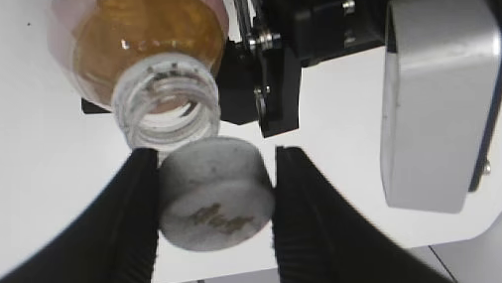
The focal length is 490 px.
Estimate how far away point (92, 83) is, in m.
0.144
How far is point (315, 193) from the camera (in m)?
0.095
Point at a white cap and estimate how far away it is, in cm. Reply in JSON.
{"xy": [213, 195], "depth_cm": 10.5}
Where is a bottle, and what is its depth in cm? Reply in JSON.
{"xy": [147, 35], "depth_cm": 13.6}
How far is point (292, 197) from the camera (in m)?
0.097
